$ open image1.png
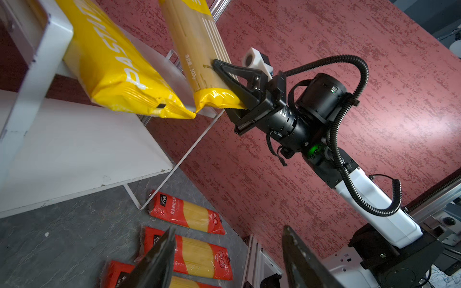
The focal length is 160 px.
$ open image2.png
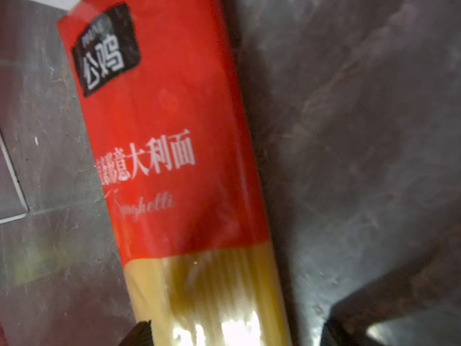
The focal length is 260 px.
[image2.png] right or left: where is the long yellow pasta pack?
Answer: Left.
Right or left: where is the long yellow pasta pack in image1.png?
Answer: Left.
